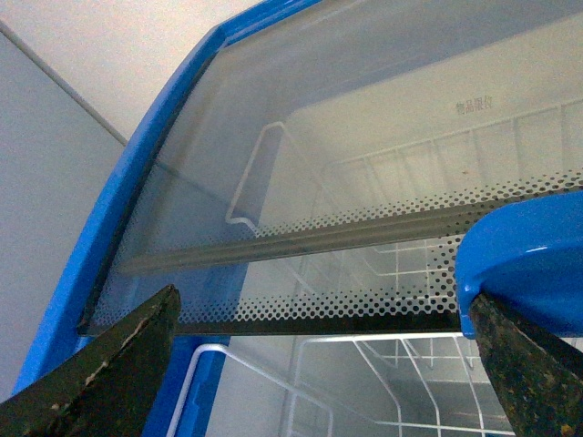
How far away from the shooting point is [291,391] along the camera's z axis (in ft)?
0.984

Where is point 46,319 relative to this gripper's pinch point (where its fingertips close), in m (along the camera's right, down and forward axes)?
(-0.156, 0.036, 0.113)

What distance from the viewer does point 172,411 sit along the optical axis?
0.223 m

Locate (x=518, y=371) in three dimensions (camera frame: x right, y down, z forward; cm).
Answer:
(5.0, 3.3, 8.0)

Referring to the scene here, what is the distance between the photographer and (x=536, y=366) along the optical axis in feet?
0.245

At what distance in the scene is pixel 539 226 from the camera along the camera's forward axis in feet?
0.269

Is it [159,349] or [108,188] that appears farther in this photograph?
[108,188]

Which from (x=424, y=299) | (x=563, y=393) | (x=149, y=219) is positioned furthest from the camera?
(x=149, y=219)

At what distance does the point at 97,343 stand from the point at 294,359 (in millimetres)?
264

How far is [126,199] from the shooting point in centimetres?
26.3

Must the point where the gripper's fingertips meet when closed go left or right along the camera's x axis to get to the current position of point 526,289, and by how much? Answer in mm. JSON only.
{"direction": "right", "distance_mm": 50}

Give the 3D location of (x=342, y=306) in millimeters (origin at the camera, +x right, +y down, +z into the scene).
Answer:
(19, 32, 138)

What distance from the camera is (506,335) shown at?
8.3 centimetres

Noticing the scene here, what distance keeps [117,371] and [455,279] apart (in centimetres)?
9.4

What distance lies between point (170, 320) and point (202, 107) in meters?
0.251

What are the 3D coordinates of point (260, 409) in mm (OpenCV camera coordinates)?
(-23, 138, 267)

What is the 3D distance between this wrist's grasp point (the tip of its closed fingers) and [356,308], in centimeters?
3.7

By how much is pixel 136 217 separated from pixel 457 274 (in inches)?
8.46

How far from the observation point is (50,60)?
520 mm

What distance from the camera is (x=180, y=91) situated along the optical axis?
0.346 m

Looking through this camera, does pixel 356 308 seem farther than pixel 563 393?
Yes

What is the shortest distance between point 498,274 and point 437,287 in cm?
2.8

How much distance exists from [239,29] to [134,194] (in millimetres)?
237

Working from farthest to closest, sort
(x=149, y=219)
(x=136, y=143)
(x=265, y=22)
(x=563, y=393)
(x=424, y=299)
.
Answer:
(x=265, y=22)
(x=136, y=143)
(x=149, y=219)
(x=424, y=299)
(x=563, y=393)

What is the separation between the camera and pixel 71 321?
0.211 metres

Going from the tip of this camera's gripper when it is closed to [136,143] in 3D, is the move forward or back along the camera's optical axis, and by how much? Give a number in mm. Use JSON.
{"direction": "forward", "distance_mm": 193}
